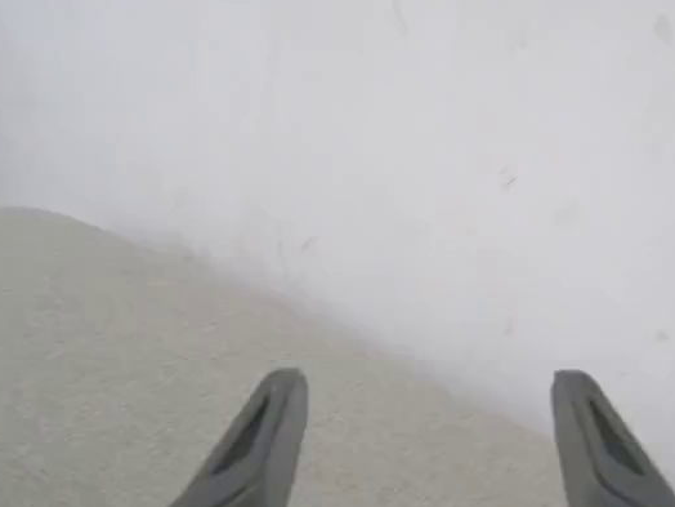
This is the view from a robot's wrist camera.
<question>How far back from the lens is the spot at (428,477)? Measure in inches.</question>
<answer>14.1</answer>
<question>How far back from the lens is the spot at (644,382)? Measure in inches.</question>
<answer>19.0</answer>
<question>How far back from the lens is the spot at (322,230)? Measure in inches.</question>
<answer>25.6</answer>
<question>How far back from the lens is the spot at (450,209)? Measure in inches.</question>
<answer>21.4</answer>
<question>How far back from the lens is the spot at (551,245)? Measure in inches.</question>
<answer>19.5</answer>
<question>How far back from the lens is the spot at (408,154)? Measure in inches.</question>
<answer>21.7</answer>
